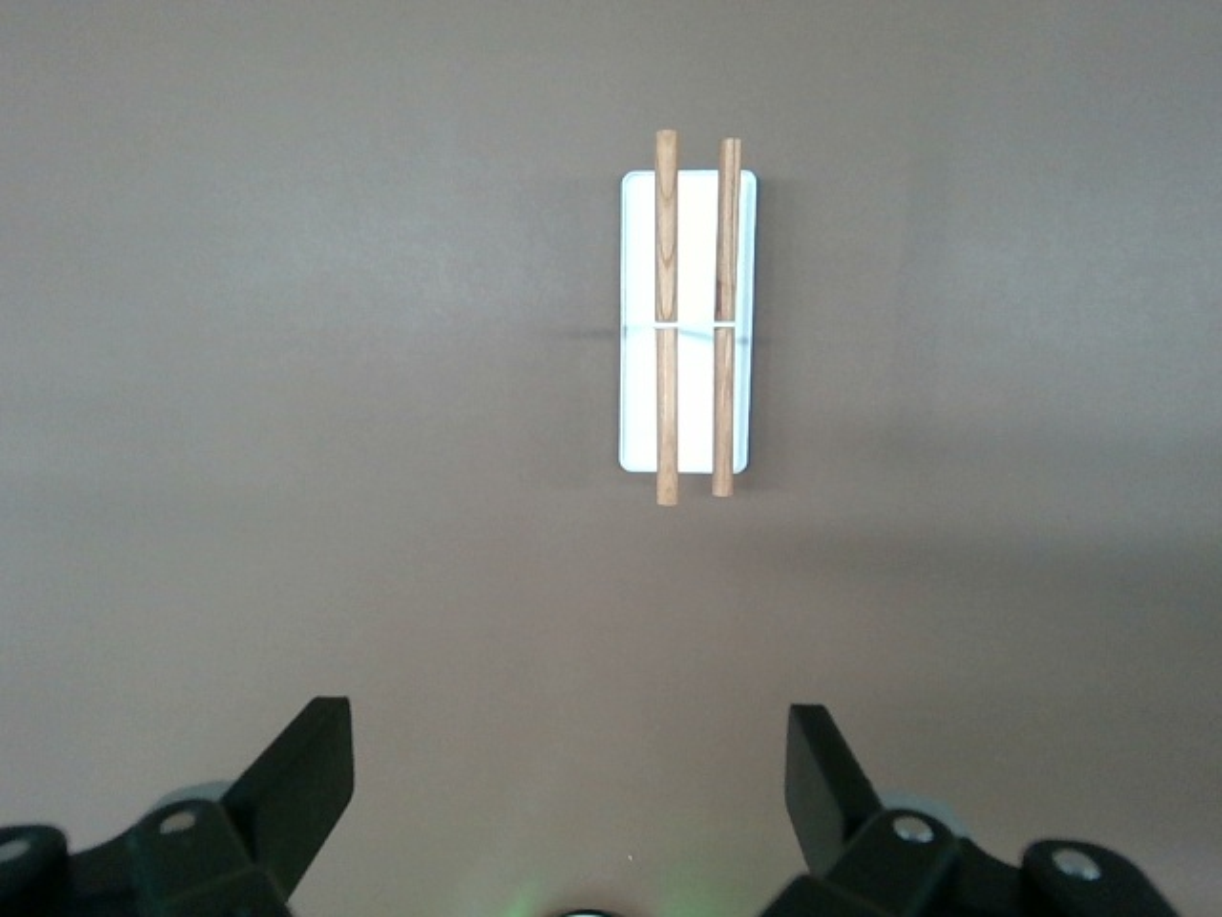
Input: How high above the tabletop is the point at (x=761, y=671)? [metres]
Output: 0.000 m
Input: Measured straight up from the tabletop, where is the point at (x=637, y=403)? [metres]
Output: 0.021 m
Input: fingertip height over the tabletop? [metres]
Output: 0.466 m
